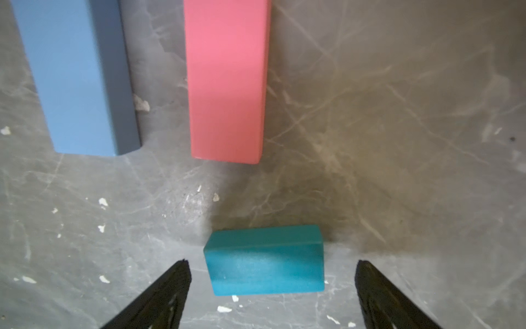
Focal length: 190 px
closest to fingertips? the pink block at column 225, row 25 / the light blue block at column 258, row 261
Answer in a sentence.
It would be the light blue block.
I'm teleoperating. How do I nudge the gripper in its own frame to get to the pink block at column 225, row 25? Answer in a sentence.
You'd move 1.6 cm to the left, 10.0 cm up and 1.6 cm forward.
